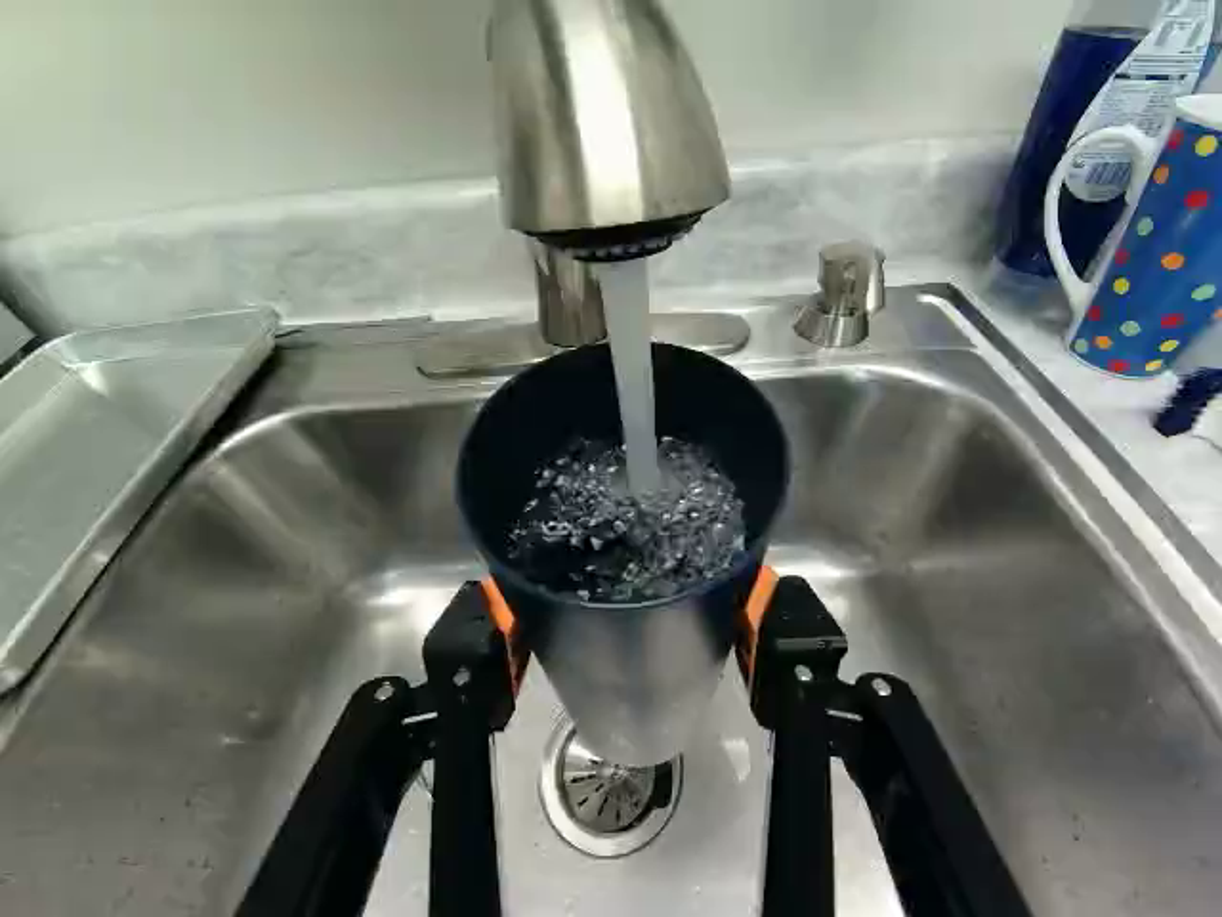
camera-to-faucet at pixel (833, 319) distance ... 0.331 meters.
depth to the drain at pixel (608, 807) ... 0.349 meters.
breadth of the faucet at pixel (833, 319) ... 0.044 meters.
